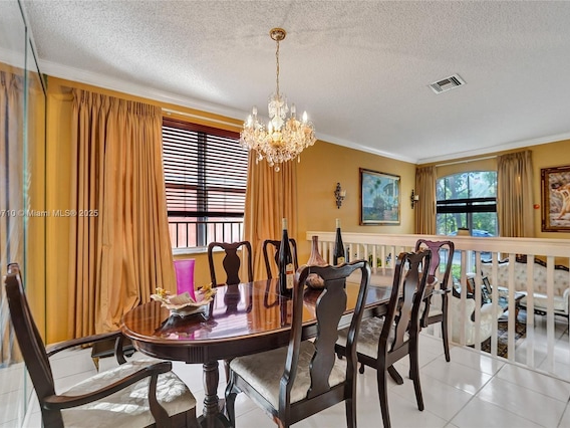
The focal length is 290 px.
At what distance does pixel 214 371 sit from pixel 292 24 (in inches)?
92.5

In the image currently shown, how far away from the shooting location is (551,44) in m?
2.31

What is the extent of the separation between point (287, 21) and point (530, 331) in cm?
310

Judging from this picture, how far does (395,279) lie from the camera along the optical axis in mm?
1591

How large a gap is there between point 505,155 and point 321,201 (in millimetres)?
3519

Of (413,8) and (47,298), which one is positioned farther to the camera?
(47,298)

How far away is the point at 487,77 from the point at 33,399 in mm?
4676

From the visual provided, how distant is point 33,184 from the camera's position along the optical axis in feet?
7.68

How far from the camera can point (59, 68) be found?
2.76m

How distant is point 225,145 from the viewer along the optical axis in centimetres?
388

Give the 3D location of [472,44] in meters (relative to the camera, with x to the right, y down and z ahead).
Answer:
(1.54, -1.39, 2.35)

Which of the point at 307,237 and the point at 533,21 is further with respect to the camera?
the point at 307,237

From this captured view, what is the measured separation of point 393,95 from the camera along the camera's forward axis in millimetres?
3358

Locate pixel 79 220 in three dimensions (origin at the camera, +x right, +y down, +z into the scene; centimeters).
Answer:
(-194, 6, 279)

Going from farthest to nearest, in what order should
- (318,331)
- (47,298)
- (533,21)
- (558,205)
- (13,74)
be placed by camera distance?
1. (558,205)
2. (47,298)
3. (533,21)
4. (13,74)
5. (318,331)

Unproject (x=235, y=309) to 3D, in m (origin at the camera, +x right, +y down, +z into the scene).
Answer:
(-0.28, 0.54, 1.64)

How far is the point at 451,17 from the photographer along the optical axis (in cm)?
205

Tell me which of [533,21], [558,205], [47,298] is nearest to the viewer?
[533,21]

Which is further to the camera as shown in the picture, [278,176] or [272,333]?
[278,176]

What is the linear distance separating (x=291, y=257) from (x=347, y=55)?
1.83 meters

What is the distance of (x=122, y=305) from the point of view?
296 centimetres

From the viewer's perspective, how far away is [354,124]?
4.33 m

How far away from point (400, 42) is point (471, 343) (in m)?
3.04
